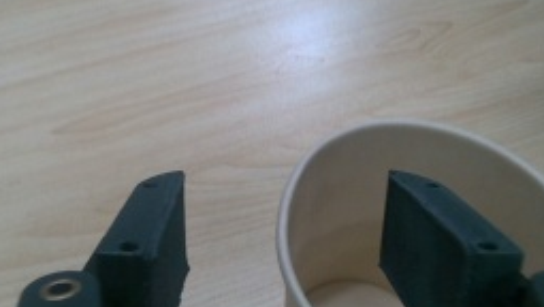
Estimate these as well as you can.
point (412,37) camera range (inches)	12.0
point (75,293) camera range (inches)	2.5
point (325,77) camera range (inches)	10.6
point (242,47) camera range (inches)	11.1
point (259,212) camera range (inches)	8.1
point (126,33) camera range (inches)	11.2
